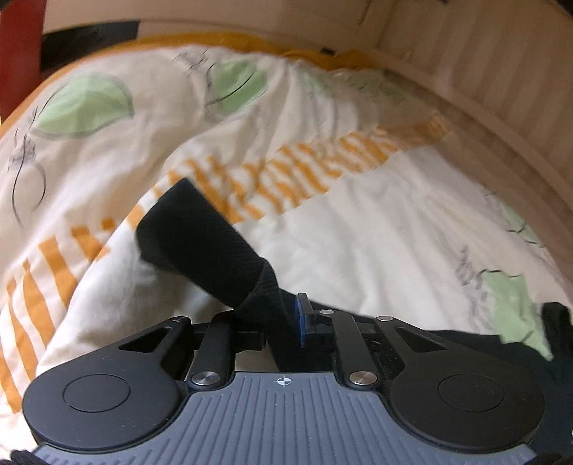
[request] Estimate the real-world distance between the point at (341, 307) and the point at (357, 171). Give it in cm.
[reply] 26.0 cm
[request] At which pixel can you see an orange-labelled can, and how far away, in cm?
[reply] The camera can't see the orange-labelled can from here.
[request] Where in the image can you see a white duvet?
[reply] (376, 232)
